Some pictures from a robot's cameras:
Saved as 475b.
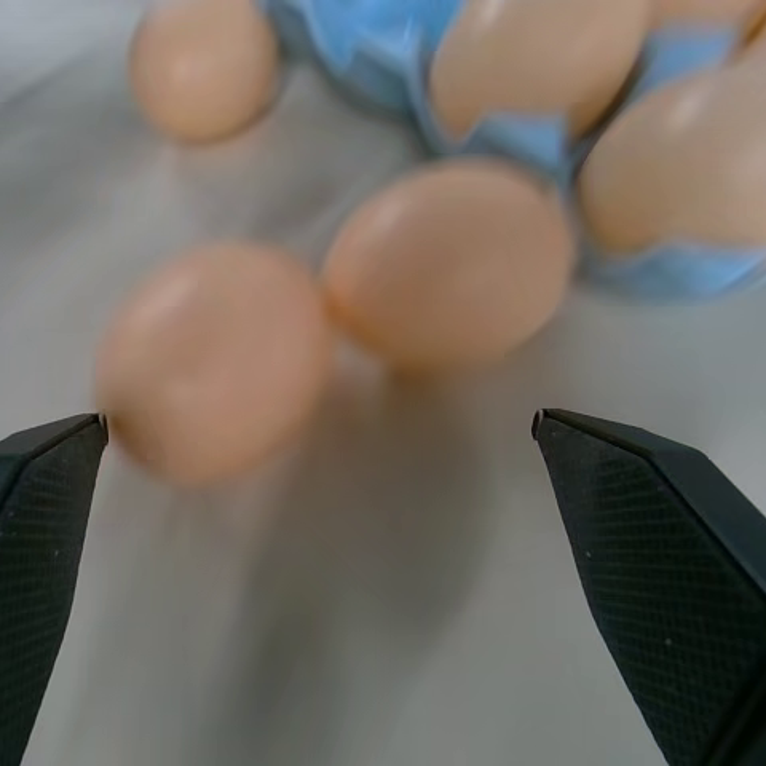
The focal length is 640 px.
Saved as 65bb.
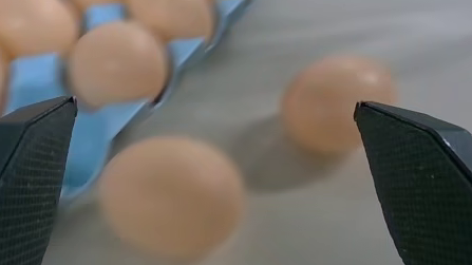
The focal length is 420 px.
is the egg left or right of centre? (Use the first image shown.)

Left.

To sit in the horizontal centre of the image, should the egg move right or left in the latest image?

Right.

